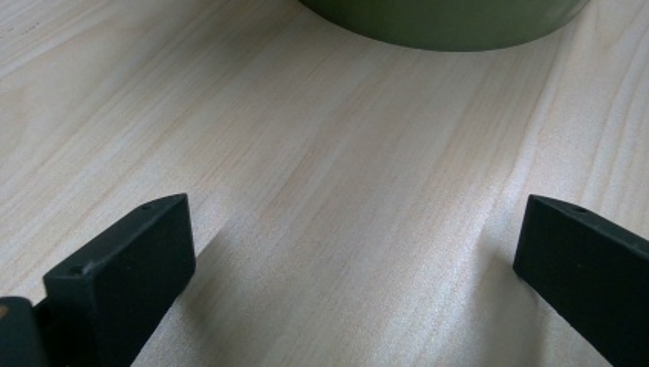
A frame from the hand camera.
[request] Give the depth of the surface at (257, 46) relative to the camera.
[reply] 13.7 centimeters
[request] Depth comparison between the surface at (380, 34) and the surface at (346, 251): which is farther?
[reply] The surface at (380, 34)
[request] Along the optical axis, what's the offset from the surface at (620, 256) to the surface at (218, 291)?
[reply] 3.4 centimeters
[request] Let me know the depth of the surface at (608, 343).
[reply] 6.3 centimeters
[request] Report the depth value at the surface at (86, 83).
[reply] 12.8 centimeters
